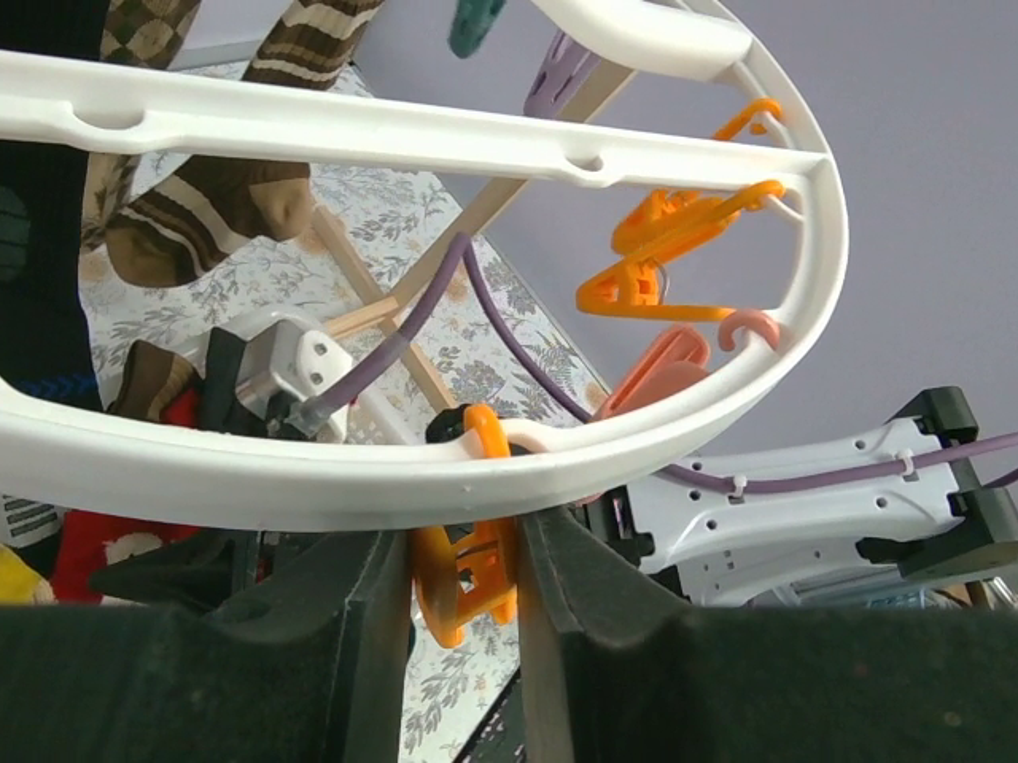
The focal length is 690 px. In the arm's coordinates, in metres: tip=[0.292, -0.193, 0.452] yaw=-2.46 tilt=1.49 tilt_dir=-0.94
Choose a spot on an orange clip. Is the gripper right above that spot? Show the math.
Orange clip: pixel (465, 574)
Going straight down, the gripper lands at: (108, 727)
Gap right in the picture ≈ -0.008 m, after correcting for the viewing angle (in raw pixels, the point is right of the landing spot)
Gap up in the picture ≈ -0.027 m, after correcting for the viewing angle (in raw pixels, the point is above the landing spot)
Picture right, in the arm's axes = (cos(yaw), sin(yaw)) = (cos(-2.46), sin(-2.46)) = (-0.777, -0.630)
Picture up, in the arm's axes = (-sin(yaw), cos(yaw)) = (0.630, -0.777)
Move = gap right · picture right + gap up · picture up = -0.008 · (-0.777, -0.630) + (-0.027) · (0.630, -0.777) = (-0.011, 0.026) m
New position = tip + move = (0.292, -0.193) + (-0.011, 0.026) = (0.281, -0.167) m
Length of the move = √((-0.011)² + 0.026²) = 0.028 m
Lined up (within 0.02 m)? 0.028 ≥ 0.02, so no
